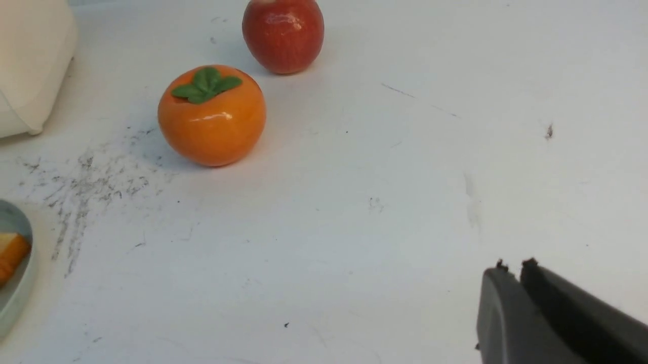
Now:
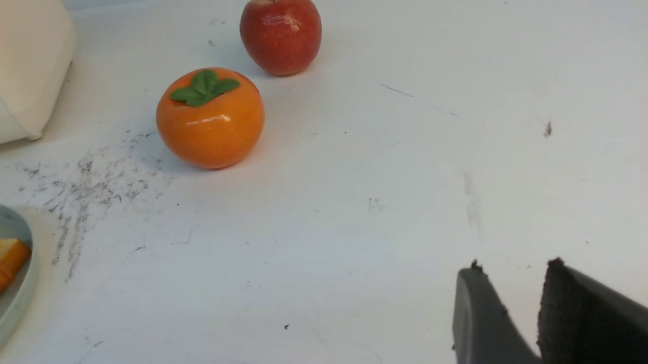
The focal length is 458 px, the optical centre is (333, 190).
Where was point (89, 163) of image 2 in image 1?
[89, 158]
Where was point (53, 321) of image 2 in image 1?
[52, 316]
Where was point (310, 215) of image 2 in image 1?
[311, 214]
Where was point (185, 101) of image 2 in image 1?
[187, 98]
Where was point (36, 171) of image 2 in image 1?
[36, 166]
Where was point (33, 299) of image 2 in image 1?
[32, 293]
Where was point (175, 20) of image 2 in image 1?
[177, 17]
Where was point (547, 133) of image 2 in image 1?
[548, 136]
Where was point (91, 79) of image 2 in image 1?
[93, 75]
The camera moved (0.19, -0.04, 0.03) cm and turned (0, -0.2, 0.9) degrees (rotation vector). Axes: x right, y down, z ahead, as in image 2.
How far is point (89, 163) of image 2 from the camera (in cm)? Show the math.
Same point in image 1: (89, 158)
Lens distortion: small
Without the rotation = (89, 158) rotated by (0, 0.2, -0.9) degrees = (91, 162)
Parallax in x = 91 - 89 = 2 px, too small to triangulate
Depth ≈ 40.4 cm
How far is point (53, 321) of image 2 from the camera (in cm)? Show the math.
Same point in image 1: (52, 316)
Lens distortion: small
Without the rotation = (52, 316) rotated by (0, 0.2, -0.9) degrees = (56, 320)
Parallax in x = 56 - 53 = 3 px, too small to triangulate
Depth ≈ 28.1 cm
